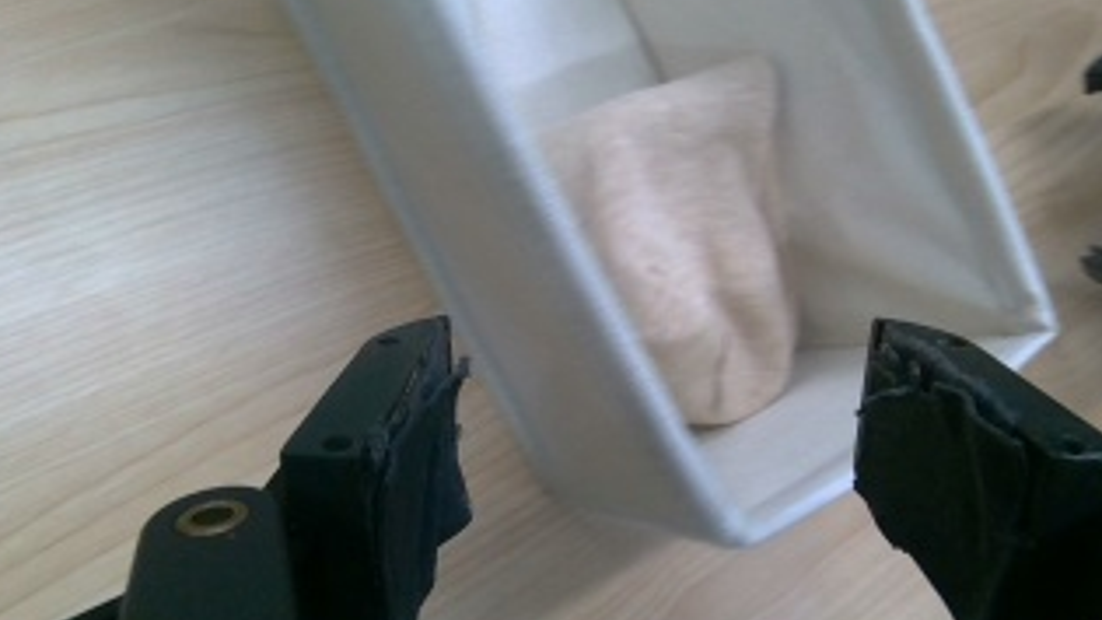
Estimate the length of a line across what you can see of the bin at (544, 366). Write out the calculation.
Physical size ≈ 14.1 cm
Edges: (439, 281), (931, 21)
Size in the image = √((931 - 439)² + (281 - 21)²) = 556 px
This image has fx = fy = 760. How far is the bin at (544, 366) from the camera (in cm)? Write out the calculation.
Distance from the camera = focal length · physical size / size in the image = 760 · 14.1 / 556 = 19.3 cm
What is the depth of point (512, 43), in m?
0.23
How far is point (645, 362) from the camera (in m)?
0.14
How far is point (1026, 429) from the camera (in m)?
0.07
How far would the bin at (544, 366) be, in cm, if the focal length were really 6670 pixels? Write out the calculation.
Distance from the camera = focal length · physical size / size in the image = 6670 · 14.1 / 556 = 169.1 cm
